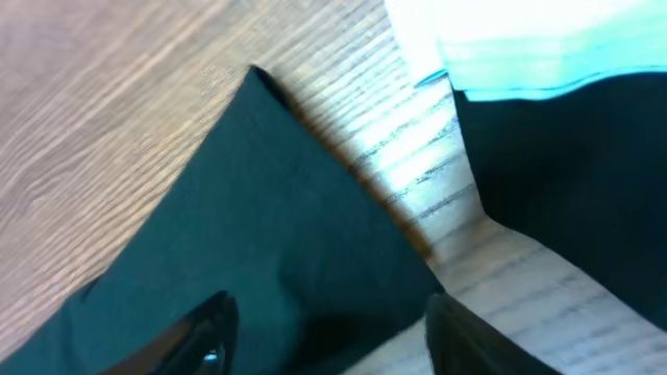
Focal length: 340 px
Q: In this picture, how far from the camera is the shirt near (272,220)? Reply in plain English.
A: The shirt near (272,220) sits 5.6 inches from the camera.
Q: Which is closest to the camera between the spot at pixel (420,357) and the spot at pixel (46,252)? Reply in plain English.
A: Of the two, the spot at pixel (420,357) and the spot at pixel (46,252), the one nearest the camera is the spot at pixel (420,357).
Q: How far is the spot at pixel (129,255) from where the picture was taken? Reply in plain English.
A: The image puts the spot at pixel (129,255) at a depth of 6.8 inches.
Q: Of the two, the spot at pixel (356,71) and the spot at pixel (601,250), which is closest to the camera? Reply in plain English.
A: Comparing the spot at pixel (356,71) and the spot at pixel (601,250), the smaller distance from the camera belongs to the spot at pixel (601,250).
